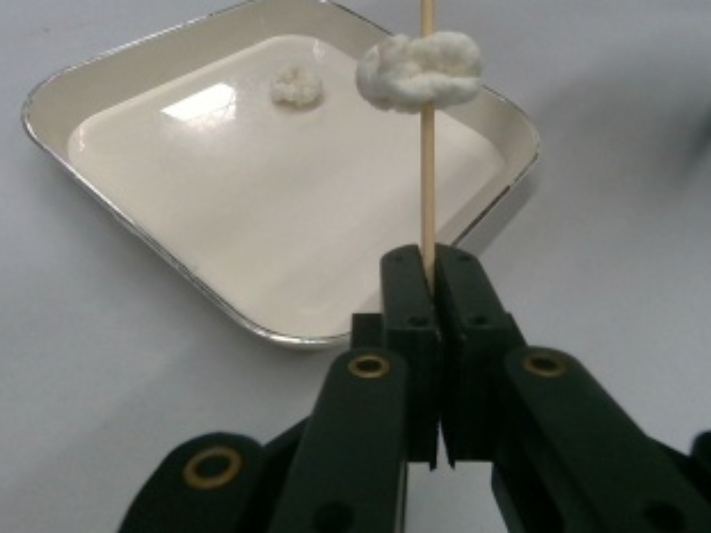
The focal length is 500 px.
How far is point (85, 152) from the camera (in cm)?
17.7
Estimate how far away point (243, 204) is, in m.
0.174
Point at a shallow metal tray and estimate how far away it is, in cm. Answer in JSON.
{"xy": [190, 211], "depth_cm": 16.8}
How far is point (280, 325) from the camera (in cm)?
14.7
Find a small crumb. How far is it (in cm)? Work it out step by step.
Location: (296, 88)
Opposite edges: (270, 88), (321, 88)
Apparent span = 321 - 270 = 51 px
Actual span ~ 2.1 cm
Depth = focal length * actual span / apparent span = 500 * 2.1 / 51 = 20.6 cm
